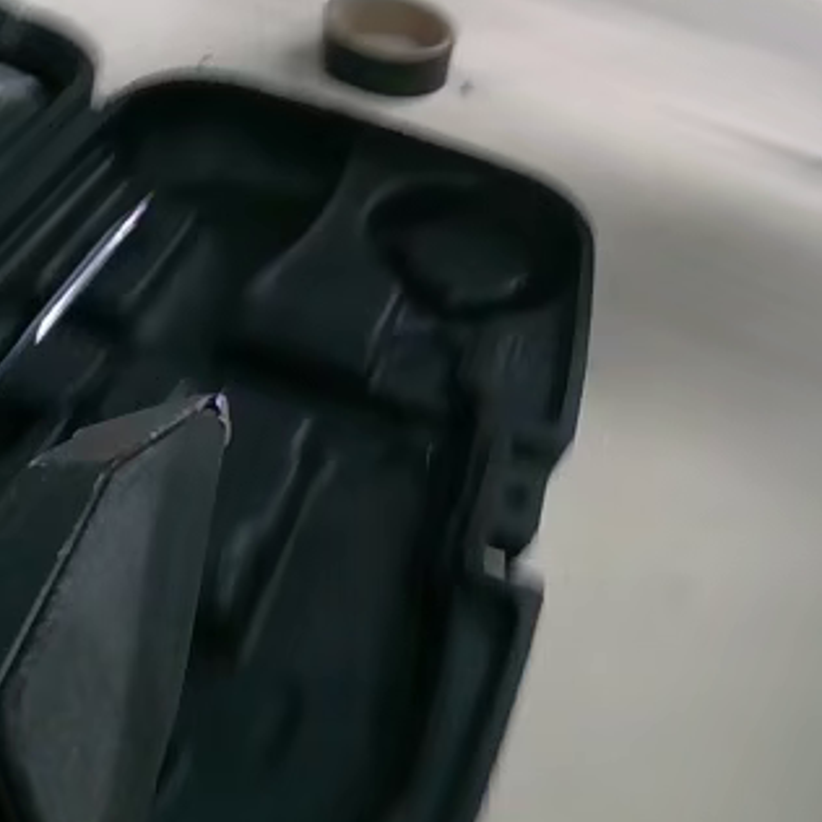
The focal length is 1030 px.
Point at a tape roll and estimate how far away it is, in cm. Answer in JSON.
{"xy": [383, 37], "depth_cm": 37.5}
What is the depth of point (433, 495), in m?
0.215
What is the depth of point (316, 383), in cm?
22.8
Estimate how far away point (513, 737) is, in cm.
19.6
